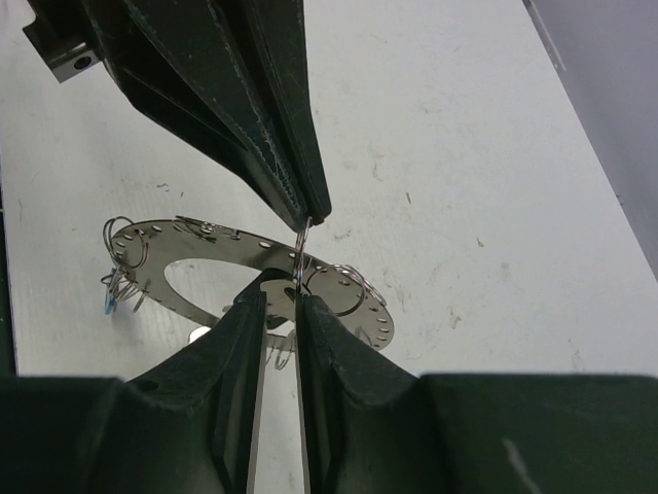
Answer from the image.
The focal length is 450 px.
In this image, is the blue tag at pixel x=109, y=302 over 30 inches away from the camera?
No.

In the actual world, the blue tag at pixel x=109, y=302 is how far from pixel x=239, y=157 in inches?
Best guess: 7.5 inches.

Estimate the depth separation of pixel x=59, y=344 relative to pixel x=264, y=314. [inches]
It's 5.5 inches farther away.

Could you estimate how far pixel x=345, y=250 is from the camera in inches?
Maybe 15.6 inches.

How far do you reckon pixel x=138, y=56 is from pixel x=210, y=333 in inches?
Looks like 3.4 inches.

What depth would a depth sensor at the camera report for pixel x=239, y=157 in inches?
Roughly 5.8 inches.

